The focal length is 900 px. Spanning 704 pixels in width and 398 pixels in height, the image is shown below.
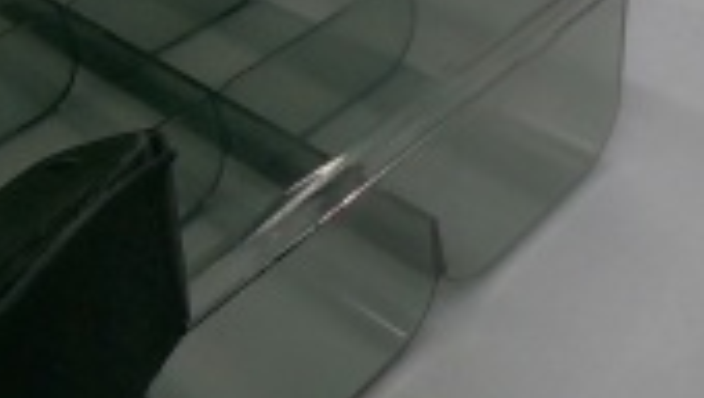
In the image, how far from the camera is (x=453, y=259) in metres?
0.172

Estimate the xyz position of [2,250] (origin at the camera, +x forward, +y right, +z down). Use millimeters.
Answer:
(72, -25, 4)

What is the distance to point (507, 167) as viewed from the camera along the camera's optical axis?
0.167 meters

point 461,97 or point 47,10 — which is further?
point 47,10

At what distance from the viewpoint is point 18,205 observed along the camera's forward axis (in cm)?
7.9

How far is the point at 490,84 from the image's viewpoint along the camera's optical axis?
5.84 inches

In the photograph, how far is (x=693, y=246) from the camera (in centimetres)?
17.4

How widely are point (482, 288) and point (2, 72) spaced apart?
143 millimetres

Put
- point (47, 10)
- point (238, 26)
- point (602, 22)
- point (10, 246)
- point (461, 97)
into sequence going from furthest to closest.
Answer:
point (238, 26) → point (47, 10) → point (602, 22) → point (461, 97) → point (10, 246)

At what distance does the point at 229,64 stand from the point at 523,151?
102 millimetres

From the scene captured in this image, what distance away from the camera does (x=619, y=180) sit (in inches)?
7.51

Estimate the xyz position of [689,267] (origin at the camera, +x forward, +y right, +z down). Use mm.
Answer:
(170, 66, 14)

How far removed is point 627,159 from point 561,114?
0.103 feet

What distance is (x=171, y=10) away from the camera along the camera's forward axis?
0.259 metres

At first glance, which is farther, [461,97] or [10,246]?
[461,97]

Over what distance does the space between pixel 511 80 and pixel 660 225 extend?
0.169ft

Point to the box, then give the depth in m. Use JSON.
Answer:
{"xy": [167, 76], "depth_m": 0.203}

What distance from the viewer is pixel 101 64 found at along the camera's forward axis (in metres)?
0.229
